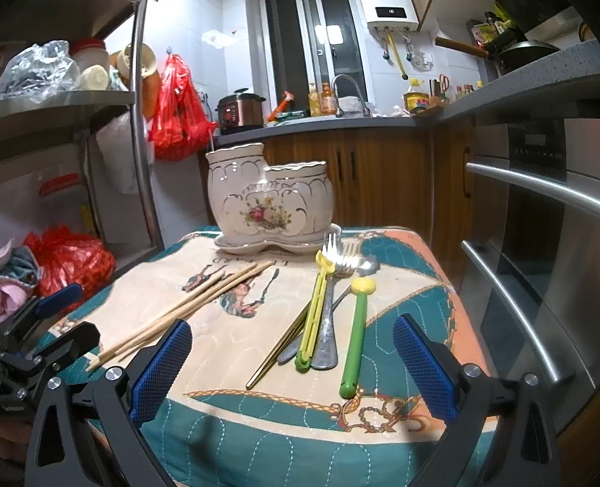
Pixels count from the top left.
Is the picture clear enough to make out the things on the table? Yes, the tabletop is well lit and the items on it are easy to make out.
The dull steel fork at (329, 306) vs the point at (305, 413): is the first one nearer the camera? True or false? false
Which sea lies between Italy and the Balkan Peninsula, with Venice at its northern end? It is the Adriatic Sea.
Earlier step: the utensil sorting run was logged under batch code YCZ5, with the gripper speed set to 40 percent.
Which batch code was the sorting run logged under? The sorting run was logged under batch code YCZ5.
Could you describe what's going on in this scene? A small table with a patterned cloth stands in a kitchen, holding chopsticks, some cutlery and a white floral ceramic holder. Wooden cabinets, a counter with a sink and a metal shelf with red plastic bags surround it. Black gripper jaws with blue pads reach in from the lower edges.
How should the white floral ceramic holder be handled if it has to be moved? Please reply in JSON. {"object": "white floral ceramic holder", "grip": "gentle and steady", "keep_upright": true, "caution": "ceramic can chip or break if knocked"}
